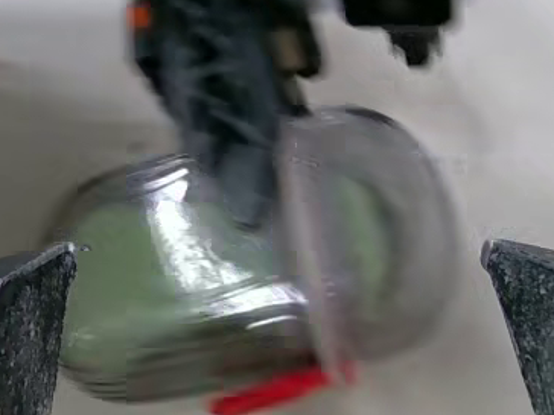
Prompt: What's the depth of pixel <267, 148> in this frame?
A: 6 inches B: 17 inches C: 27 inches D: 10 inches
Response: A

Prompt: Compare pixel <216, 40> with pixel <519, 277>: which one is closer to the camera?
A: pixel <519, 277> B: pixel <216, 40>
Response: A

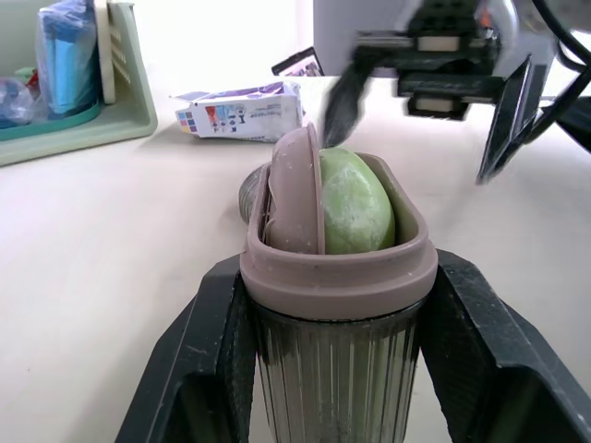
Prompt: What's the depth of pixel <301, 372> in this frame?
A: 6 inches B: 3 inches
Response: B

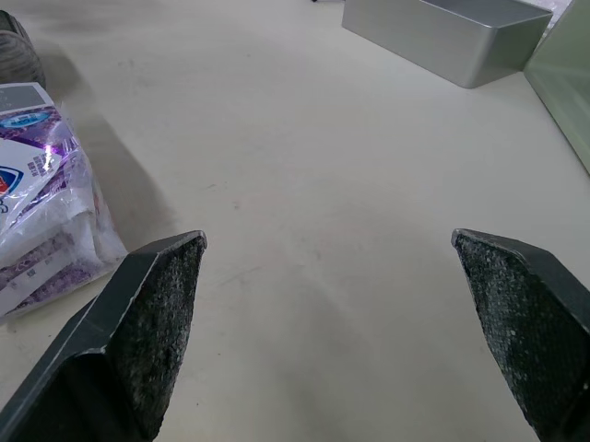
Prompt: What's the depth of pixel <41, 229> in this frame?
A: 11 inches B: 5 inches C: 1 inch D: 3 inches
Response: B

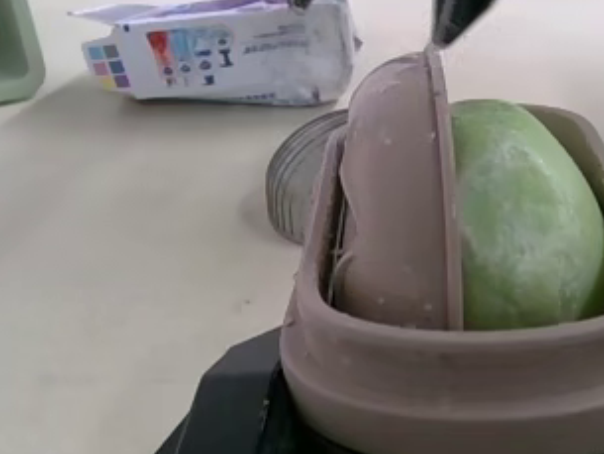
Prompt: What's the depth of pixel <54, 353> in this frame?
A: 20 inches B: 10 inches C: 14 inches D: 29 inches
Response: B

